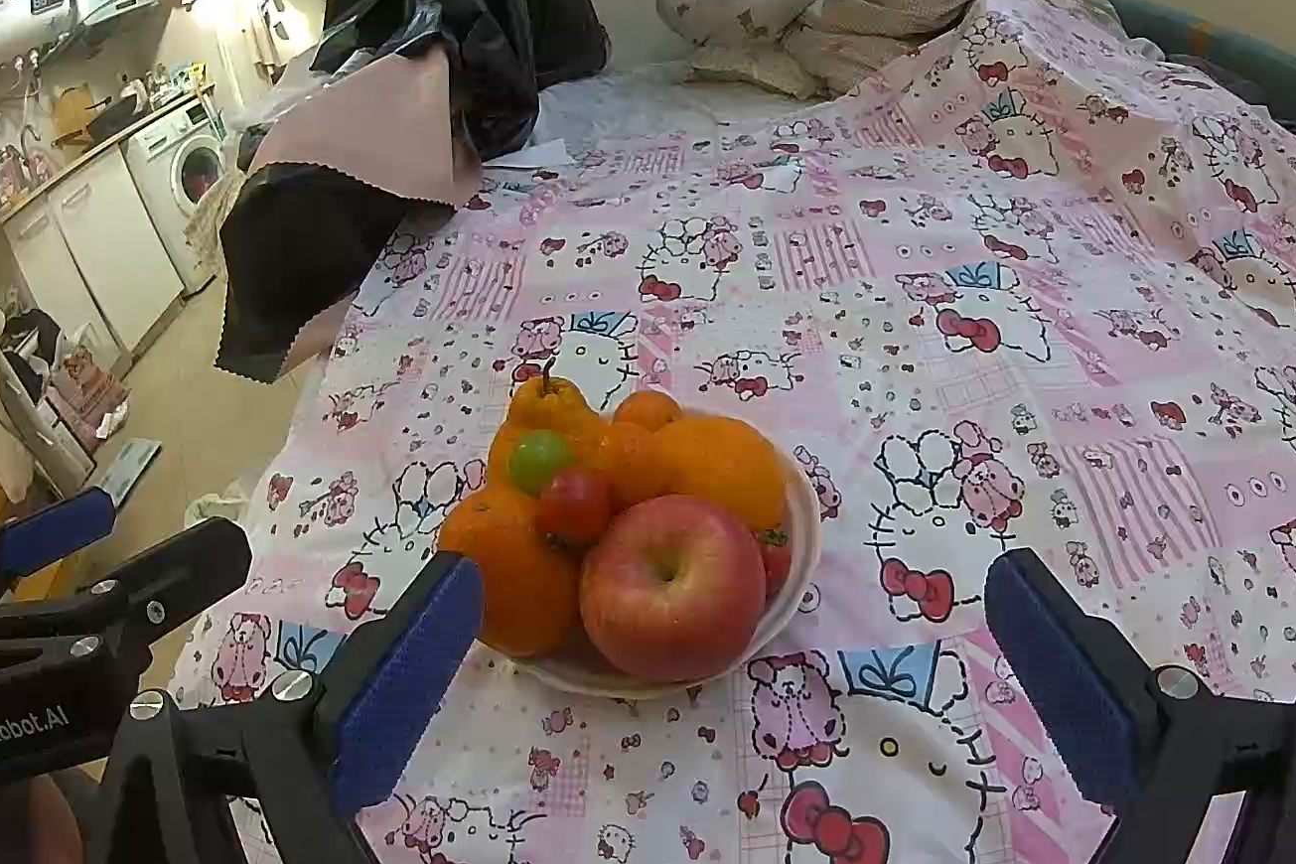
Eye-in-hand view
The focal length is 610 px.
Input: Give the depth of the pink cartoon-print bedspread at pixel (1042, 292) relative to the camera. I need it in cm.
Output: 46.8 cm.
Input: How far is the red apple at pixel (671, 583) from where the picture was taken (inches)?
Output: Approximately 9.2 in.
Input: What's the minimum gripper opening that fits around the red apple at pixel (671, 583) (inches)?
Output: The red apple at pixel (671, 583): about 3.0 in.
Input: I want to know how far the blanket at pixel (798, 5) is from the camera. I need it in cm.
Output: The camera is 93.9 cm from the blanket at pixel (798, 5).
